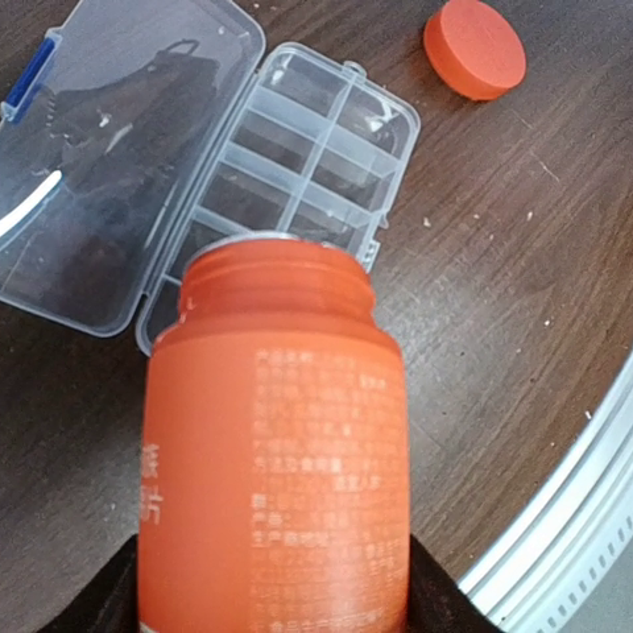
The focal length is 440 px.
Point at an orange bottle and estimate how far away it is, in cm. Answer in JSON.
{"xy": [276, 468], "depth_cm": 6.2}
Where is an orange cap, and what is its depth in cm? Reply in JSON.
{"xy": [472, 46], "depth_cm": 16.2}
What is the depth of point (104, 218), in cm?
15.2
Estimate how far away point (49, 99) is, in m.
0.144
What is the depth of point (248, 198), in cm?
15.6
